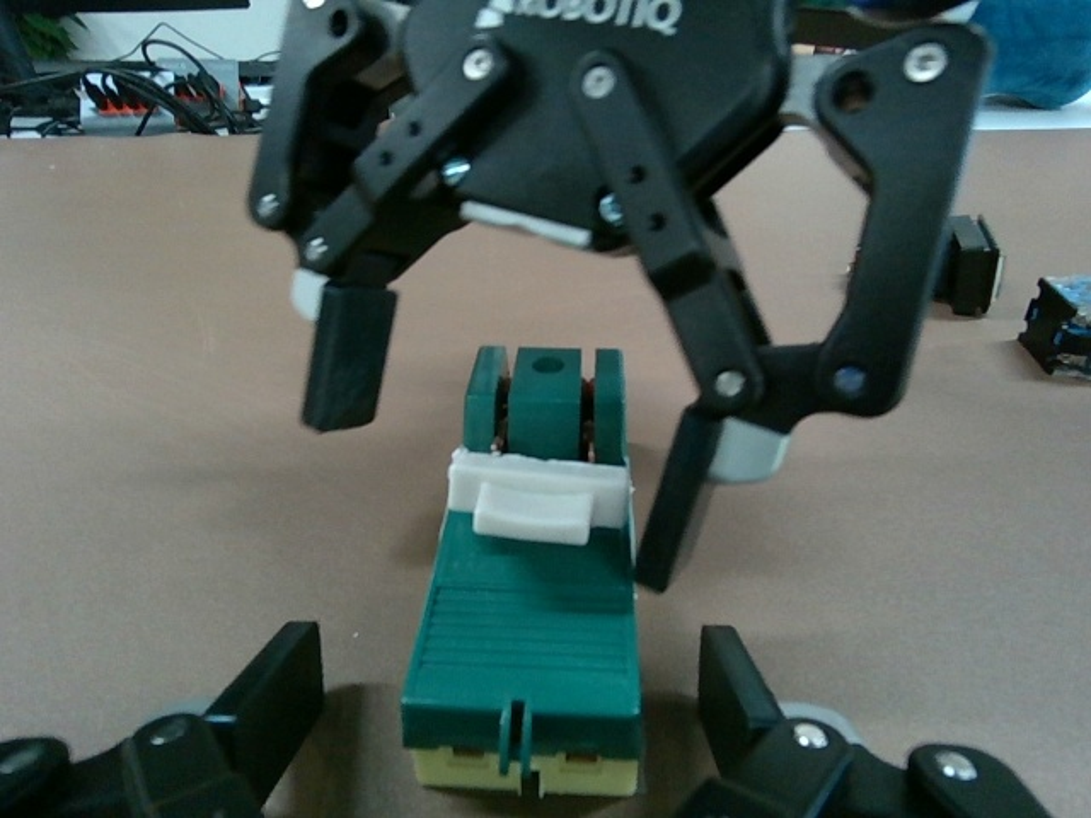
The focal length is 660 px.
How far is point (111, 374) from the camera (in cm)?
26.9
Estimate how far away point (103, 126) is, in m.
0.68
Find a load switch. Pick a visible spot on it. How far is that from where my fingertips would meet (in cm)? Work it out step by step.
Where the fingertips would meet: at (509, 666), depth ≈ 16.4 cm
Load switch: at (531, 633), depth ≈ 12.6 cm
Forward = object depth − fingertip depth = 12.6 − 16.4 = -3.8 cm
Right of the fingertips ≈ 0.7 cm
Down from the fingertips ≈ -2.1 cm
Total distance = √(forward² + right² + down²) = √((-3.8)² + 0.7² + (-2.1)²) = 4.4 cm
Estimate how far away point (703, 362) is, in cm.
11.8
